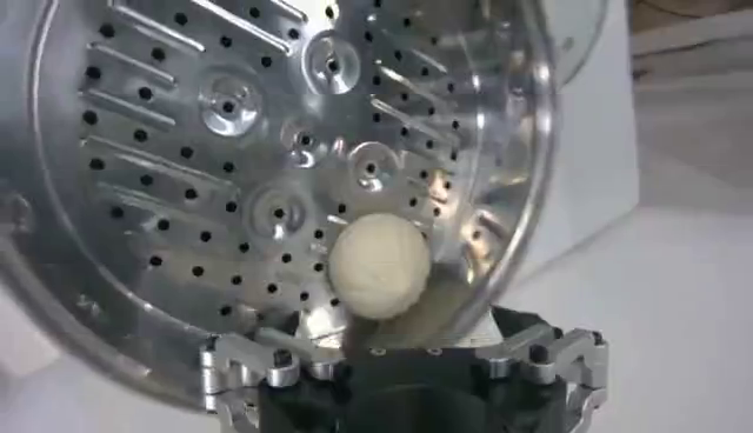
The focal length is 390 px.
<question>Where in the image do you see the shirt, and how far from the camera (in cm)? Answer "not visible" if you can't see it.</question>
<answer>not visible</answer>
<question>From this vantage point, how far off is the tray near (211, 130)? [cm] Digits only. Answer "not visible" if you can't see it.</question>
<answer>23.4</answer>
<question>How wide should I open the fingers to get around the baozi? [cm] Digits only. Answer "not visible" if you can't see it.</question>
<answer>7.2</answer>
